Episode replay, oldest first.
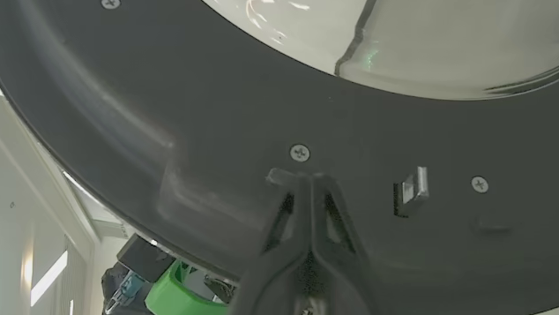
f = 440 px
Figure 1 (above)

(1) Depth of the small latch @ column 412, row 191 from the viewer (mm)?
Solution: The depth is 127mm.
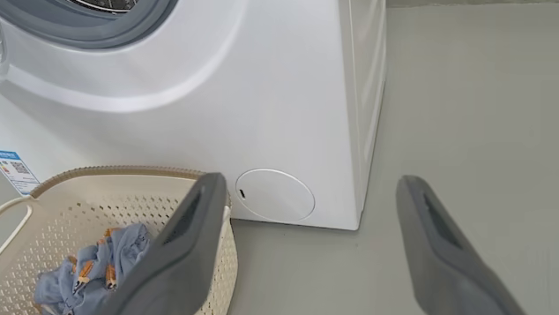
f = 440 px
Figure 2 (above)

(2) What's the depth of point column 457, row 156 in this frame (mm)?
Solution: Point column 457, row 156 sits about 669mm away.
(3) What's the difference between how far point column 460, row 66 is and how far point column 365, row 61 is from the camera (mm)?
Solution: by 328mm
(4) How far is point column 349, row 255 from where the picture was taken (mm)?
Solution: 576mm or so.
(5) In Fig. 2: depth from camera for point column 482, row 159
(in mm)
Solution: Roughly 655mm.
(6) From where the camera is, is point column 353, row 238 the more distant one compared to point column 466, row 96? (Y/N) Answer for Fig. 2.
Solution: N.
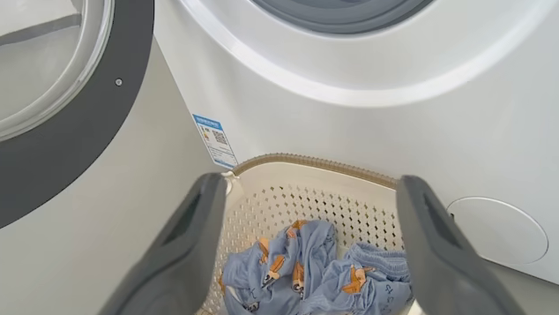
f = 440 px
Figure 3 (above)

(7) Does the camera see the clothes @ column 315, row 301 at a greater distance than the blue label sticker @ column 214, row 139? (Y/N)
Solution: N.
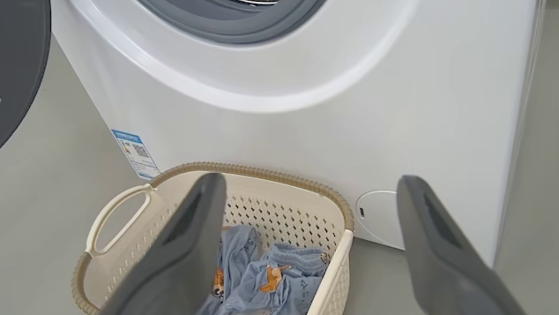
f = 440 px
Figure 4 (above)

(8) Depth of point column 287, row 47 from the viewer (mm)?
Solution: 426mm from the camera.
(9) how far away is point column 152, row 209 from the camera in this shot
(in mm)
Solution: Depth: 570mm.
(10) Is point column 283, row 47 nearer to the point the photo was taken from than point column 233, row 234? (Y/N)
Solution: Y.
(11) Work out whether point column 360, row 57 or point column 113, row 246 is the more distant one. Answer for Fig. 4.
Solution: Point column 113, row 246 is further.
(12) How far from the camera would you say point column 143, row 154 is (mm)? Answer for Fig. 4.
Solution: The camera is 704mm from point column 143, row 154.
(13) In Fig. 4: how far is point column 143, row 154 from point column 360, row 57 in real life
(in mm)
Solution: 437mm or so.
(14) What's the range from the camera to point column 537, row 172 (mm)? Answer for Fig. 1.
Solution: That's 137mm.
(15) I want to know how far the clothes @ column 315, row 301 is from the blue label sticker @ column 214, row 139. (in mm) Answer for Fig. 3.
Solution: 355mm or so.
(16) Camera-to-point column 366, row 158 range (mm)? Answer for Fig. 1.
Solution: About 129mm from the camera.
